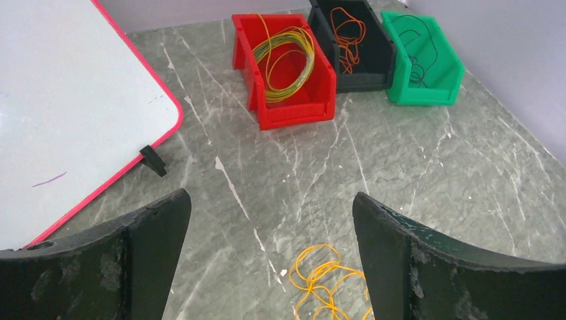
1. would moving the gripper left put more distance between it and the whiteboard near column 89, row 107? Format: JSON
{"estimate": false}
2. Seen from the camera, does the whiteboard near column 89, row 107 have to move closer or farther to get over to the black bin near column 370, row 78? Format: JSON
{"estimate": "farther"}
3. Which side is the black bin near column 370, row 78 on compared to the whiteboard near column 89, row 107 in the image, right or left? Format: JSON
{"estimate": "right"}
